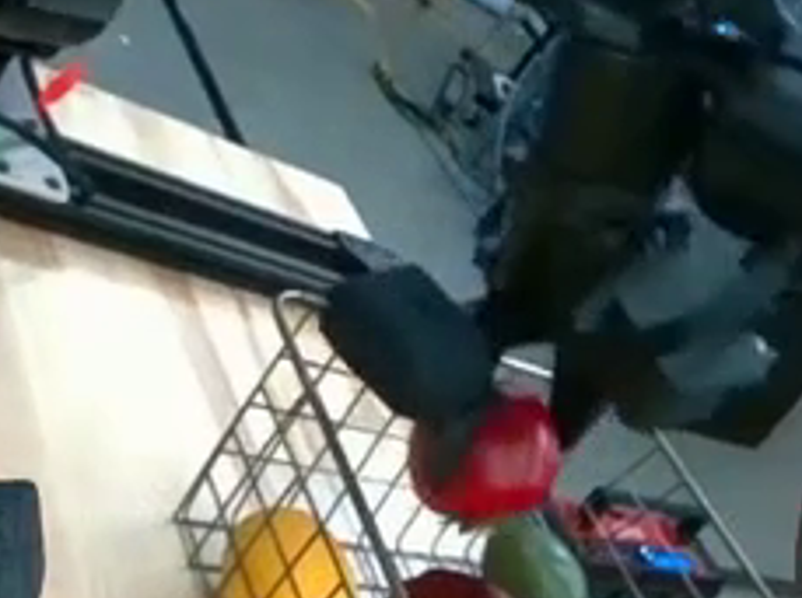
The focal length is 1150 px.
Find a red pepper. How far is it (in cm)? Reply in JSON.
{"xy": [481, 463], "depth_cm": 46.9}
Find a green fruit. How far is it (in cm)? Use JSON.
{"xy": [530, 564], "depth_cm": 62.1}
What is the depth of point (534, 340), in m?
0.438
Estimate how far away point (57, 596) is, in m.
0.456
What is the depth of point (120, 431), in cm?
55.5
